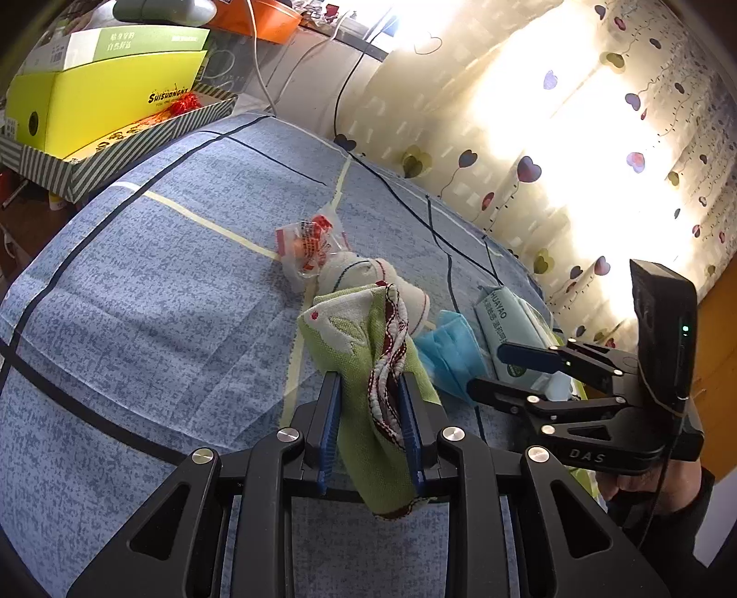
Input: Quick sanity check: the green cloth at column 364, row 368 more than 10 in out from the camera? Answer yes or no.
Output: no
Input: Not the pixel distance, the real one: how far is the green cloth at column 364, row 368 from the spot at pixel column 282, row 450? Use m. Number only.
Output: 0.057
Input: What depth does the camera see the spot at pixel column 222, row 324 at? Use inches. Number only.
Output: 5.8
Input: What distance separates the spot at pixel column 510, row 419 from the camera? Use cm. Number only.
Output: 25.1
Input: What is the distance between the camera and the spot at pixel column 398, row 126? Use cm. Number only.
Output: 44.8
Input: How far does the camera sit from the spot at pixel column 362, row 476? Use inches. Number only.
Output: 4.1
